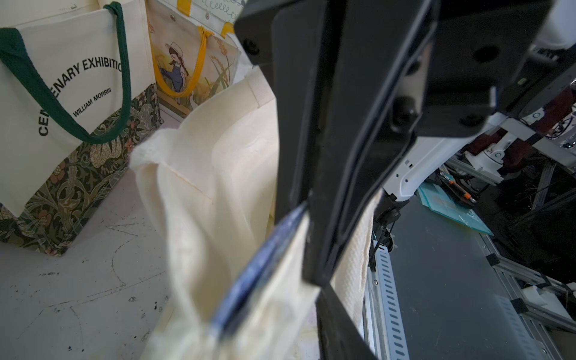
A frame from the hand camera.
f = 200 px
**Question:** What's the along-axis gap between the gripper tips and the canvas bag seen at [64, 44]?
**Answer:** Ignoring sideways offset, the canvas bag seen at [64, 44] is ahead of the fingertips along the tool axis by 22.1 centimeters.

**Question:** Please state the horizontal and vertical adjustment that aligns the gripper's axis with the canvas bag seen at [64, 44].
**Answer:** To line the gripper up with the canvas bag seen at [64, 44], it should move 26.4 centimeters to the left and 11.0 centimeters up.

**Question:** Check the distance from my fingertips to the fabric seen at [57, 213].
**Answer:** Distance from the claw tips to the fabric seen at [57, 213] is estimated at 35.8 centimeters.

